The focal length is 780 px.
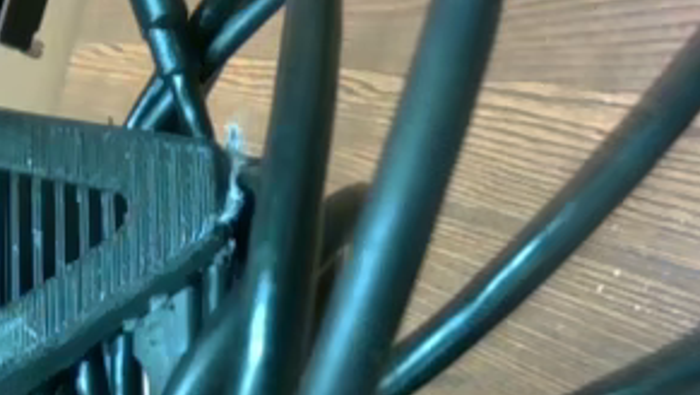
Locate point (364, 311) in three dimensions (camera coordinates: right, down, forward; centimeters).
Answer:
(0.1, 1.0, 6.6)

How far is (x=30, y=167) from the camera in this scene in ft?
0.376

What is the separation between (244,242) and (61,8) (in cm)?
88.6

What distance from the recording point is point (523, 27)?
0.479 m

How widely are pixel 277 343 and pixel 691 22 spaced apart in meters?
0.389

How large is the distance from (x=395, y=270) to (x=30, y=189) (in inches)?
2.82

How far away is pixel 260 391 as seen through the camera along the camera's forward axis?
0.233ft

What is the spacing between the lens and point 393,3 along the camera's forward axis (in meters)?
0.554

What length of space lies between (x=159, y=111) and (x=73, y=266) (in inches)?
1.11

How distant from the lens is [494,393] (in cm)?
43.2

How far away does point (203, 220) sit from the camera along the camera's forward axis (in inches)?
4.08

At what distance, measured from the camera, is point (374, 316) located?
0.215 feet

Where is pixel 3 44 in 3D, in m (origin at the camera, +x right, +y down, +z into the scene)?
(-0.080, -0.036, 0.174)

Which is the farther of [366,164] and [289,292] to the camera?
[366,164]

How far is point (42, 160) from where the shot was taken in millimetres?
114

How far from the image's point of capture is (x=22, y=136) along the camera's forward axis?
4.57 inches

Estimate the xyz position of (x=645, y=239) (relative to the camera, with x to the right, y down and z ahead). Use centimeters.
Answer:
(13.6, 2.2, 40.1)

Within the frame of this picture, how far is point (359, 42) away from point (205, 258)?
0.477 metres

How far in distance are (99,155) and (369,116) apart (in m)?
0.438
